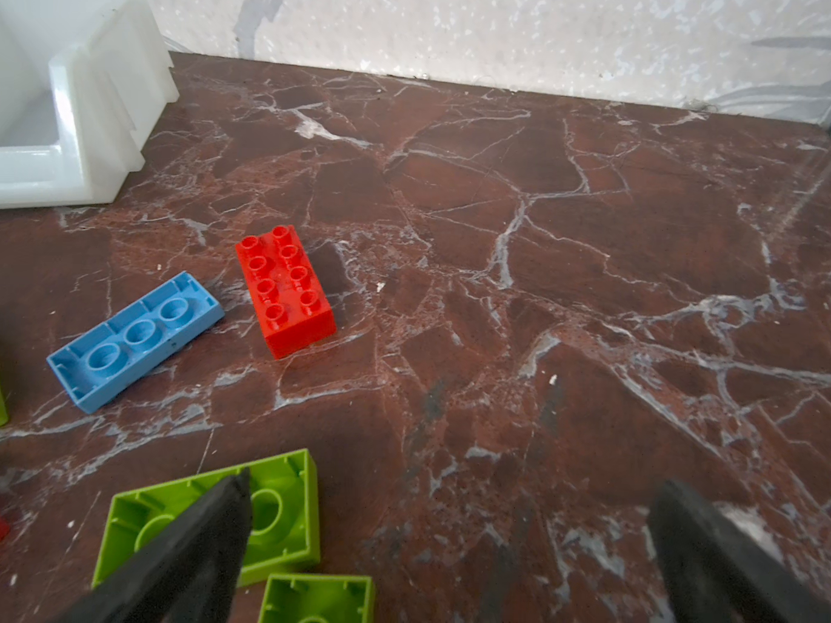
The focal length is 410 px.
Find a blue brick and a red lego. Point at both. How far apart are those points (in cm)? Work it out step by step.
Blue brick: pixel (118, 351), depth ≈ 18.2 cm
Red lego: pixel (292, 306), depth ≈ 19.7 cm
Offset across the image ≈ 7.3 cm
Depth offset = 19.7 - 18.2 = 1.5 cm
Total distance = sqrt(offset across the image^2 + depth offset^2) = sqrt(7.3^2 + 1.5^2) = 7.5 cm
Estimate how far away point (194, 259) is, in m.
0.237
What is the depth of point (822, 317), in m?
0.229
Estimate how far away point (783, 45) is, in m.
0.372
